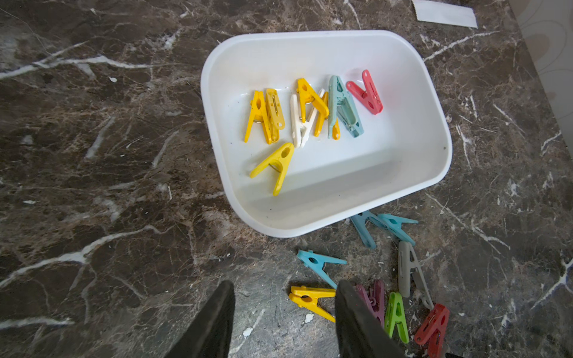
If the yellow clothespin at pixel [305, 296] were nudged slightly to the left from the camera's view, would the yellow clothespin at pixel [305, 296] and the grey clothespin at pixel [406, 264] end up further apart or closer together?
further apart
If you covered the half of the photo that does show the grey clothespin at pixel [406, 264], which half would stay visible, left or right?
left
